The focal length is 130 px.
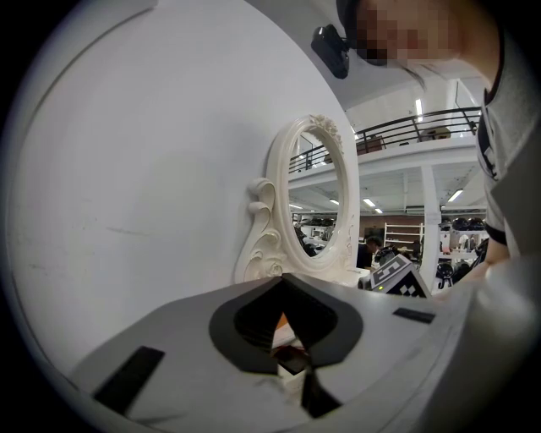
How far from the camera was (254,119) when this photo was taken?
1.054 feet

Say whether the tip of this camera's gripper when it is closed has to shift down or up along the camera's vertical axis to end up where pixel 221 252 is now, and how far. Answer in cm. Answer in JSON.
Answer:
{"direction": "down", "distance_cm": 3.3}

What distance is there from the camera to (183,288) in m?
0.227

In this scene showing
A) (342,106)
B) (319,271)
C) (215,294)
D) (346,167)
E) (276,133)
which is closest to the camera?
(215,294)

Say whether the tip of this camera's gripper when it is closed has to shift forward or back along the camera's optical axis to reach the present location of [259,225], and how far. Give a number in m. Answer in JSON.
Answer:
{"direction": "forward", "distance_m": 0.210}

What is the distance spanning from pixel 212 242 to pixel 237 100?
0.394 metres

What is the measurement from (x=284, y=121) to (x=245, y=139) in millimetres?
190

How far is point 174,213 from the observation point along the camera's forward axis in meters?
0.222

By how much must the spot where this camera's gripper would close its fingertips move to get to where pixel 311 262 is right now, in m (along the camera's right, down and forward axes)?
(0.128, 0.113, 0.320)

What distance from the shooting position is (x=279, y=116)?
1.229 ft

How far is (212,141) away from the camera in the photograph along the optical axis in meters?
0.259

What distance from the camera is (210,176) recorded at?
0.264 m

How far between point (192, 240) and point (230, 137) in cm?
26.4

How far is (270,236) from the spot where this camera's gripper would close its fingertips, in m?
0.225

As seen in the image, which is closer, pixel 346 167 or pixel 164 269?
pixel 164 269

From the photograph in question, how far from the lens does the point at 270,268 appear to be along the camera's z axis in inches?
12.79

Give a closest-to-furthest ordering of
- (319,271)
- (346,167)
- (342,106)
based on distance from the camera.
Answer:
(319,271)
(346,167)
(342,106)

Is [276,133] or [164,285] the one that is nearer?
[164,285]

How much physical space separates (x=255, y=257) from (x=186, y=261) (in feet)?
0.527

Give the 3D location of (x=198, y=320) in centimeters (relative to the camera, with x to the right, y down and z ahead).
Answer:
(-3.6, 5.0, 4.6)

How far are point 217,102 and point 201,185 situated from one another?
23.1 centimetres

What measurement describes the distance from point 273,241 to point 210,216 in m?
0.175

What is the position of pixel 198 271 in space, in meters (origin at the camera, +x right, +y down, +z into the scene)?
(-0.170, 0.126, 0.250)

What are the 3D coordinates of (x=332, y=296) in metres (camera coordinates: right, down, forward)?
(0.036, 0.049, 0.067)

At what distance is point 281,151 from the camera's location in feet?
1.098

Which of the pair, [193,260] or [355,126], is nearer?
[193,260]

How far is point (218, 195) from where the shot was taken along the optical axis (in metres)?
0.278
